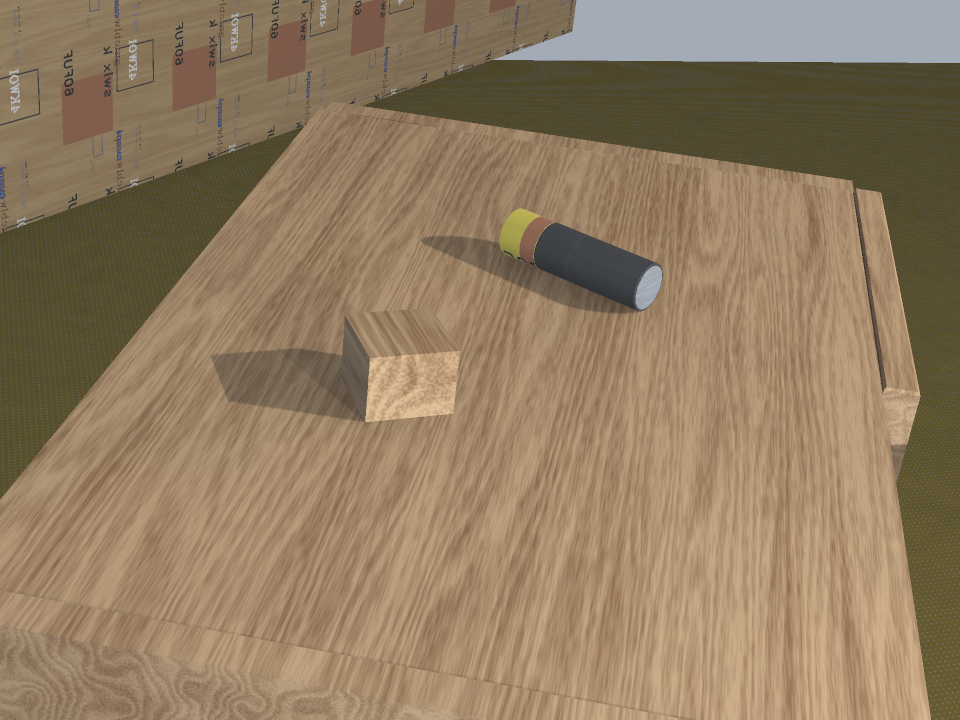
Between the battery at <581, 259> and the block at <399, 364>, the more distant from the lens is the battery.
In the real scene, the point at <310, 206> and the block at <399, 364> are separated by 0.185 meters, point to point.
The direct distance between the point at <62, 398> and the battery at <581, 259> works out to 2.592 meters.
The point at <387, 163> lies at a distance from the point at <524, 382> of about 0.214 meters.
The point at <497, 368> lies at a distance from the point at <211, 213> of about 3.452 meters.
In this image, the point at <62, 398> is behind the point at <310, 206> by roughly 2.374 meters.
